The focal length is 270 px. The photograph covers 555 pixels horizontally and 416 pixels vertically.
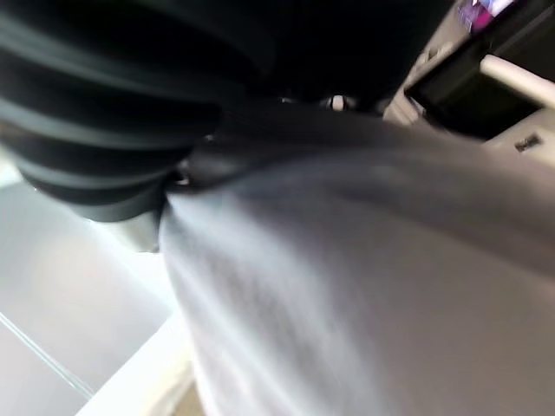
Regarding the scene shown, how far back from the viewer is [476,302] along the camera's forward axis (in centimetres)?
7.0

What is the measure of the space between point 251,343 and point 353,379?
1.16 inches

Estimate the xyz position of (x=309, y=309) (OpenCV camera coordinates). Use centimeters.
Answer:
(1.3, 2.5, 7.7)

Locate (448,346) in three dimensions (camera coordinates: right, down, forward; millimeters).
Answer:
(45, 30, 67)

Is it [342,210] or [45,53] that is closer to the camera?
[45,53]

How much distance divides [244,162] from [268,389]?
0.070 m

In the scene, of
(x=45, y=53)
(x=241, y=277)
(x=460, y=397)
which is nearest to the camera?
(x=45, y=53)

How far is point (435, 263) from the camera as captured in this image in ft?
0.244

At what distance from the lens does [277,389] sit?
3.13 inches

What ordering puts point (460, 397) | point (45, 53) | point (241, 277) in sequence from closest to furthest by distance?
point (45, 53)
point (460, 397)
point (241, 277)

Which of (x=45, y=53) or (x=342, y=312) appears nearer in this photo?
(x=45, y=53)

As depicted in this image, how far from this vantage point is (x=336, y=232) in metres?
0.080

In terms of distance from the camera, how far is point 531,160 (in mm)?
81

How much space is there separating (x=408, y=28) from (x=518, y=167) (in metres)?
0.053

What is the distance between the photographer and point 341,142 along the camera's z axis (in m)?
0.091

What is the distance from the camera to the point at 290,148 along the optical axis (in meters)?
0.090

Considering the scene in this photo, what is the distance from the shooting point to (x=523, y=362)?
62 mm

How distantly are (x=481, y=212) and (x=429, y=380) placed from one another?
0.161ft

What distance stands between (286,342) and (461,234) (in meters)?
0.058

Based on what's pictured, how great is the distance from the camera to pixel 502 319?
0.067m

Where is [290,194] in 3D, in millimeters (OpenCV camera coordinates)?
(8, -8, 85)

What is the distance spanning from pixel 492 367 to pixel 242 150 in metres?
0.088
